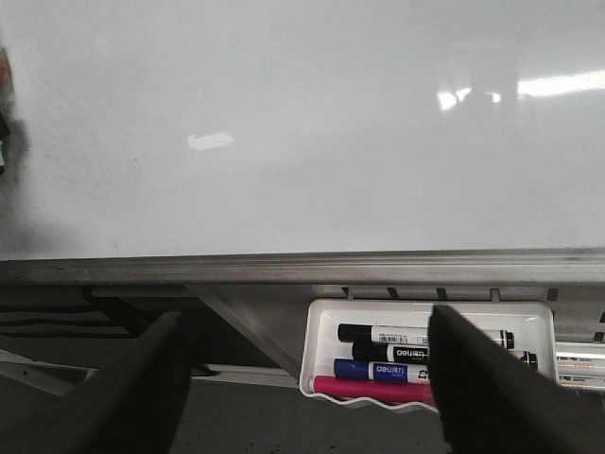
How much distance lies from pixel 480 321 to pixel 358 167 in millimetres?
200

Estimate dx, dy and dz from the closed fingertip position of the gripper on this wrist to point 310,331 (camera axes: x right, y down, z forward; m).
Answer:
(0.003, 0.074, 0.311)

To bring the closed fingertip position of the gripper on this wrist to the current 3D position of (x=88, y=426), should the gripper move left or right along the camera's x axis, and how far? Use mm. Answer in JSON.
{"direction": "left", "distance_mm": 33}

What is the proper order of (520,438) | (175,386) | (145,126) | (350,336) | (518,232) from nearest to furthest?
(520,438) → (175,386) → (518,232) → (145,126) → (350,336)

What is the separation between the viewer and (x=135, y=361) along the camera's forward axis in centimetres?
8.3

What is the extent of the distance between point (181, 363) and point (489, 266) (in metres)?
0.194

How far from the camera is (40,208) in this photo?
35.6 centimetres

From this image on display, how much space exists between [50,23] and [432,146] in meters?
0.255

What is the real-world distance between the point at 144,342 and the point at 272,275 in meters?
0.209

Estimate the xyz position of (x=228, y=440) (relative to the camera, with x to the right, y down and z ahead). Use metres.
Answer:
(-0.192, 0.549, 1.149)

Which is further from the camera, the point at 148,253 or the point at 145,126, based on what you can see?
the point at 148,253

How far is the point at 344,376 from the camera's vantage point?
405mm

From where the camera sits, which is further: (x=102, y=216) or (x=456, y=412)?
(x=102, y=216)

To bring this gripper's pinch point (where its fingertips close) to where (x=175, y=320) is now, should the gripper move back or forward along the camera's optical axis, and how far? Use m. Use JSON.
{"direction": "back", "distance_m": 0.020}

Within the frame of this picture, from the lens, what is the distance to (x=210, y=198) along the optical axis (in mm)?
298

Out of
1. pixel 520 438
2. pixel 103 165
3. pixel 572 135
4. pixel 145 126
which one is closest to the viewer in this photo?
pixel 520 438

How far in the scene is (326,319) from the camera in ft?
1.436

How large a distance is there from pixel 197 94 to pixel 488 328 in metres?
0.286

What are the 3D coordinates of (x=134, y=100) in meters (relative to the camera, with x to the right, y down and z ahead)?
(-0.109, -0.074, 0.297)

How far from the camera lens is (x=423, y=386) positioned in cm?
38.0

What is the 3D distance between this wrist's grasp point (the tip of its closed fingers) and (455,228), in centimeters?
15.5

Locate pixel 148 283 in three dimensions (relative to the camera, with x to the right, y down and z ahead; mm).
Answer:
(-113, 47, 334)

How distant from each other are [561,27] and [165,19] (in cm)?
20.7

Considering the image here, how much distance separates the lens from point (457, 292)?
37.7cm

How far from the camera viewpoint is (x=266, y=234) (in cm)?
29.2

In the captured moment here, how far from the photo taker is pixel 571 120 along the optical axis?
8.44 inches

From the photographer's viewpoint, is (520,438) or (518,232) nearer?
(520,438)
